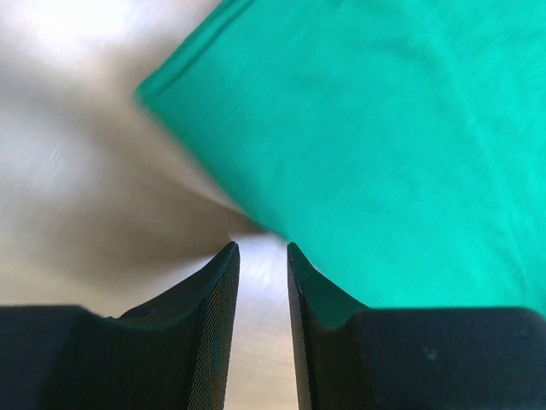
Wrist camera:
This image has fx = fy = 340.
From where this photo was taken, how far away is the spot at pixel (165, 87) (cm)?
12 centimeters
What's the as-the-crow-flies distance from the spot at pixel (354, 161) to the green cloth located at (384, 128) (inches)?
1 inch
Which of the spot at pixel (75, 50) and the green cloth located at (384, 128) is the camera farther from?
the green cloth located at (384, 128)
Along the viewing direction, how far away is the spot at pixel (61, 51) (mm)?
107 millimeters
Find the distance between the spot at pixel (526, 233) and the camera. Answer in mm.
245 millimeters
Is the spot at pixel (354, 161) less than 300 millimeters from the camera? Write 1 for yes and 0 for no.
1
